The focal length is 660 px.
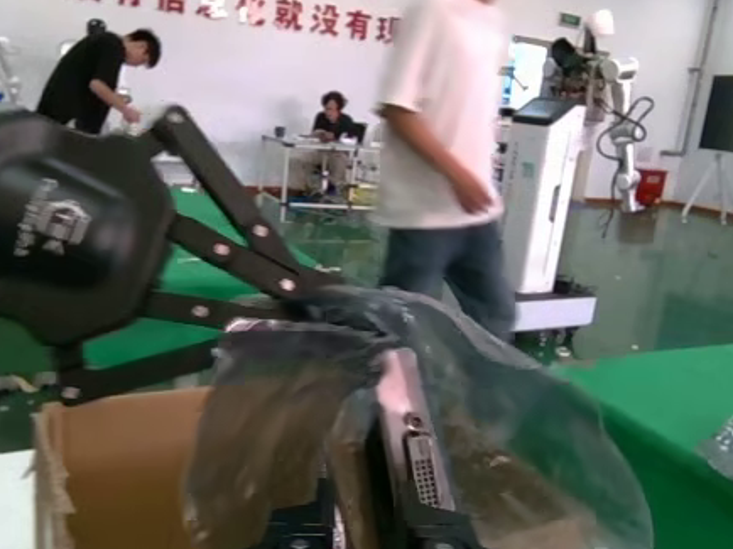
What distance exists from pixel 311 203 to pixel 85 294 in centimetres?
543.5

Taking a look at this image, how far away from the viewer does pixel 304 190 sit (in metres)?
5.73

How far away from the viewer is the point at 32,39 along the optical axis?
16.089 ft

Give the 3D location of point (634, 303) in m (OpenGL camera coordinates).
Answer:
(1.661, -0.176, -4.208)

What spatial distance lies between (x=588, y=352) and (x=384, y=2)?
3981 mm

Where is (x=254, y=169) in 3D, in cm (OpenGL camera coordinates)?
(-99.7, 93.0, -580.7)

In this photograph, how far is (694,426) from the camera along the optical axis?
0.90m

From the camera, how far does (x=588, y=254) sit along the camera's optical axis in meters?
5.31

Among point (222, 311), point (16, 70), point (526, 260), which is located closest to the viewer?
point (222, 311)

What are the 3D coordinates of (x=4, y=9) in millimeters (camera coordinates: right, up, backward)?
(-2735, 2005, -4760)

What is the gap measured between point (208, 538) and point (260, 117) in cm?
585.5

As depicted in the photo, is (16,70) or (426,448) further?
(16,70)

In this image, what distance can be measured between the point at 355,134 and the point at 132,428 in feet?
17.62

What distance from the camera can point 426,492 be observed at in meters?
0.15

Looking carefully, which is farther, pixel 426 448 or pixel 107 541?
pixel 107 541

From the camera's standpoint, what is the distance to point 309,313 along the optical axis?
223mm

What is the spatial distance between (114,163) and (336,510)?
139 mm

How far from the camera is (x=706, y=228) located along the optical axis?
21.885 ft

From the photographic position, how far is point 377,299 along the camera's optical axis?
199mm

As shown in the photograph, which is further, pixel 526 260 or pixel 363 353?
pixel 526 260

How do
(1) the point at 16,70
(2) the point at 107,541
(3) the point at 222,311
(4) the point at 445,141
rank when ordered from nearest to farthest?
(3) the point at 222,311
(2) the point at 107,541
(4) the point at 445,141
(1) the point at 16,70

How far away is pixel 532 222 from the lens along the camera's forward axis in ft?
10.03

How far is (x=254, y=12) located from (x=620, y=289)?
3.67 meters
